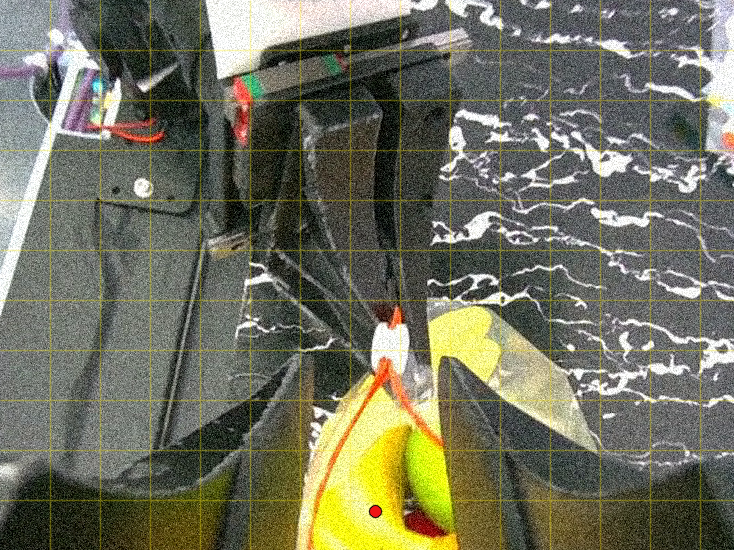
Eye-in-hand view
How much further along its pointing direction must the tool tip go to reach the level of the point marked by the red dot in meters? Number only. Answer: 0.007
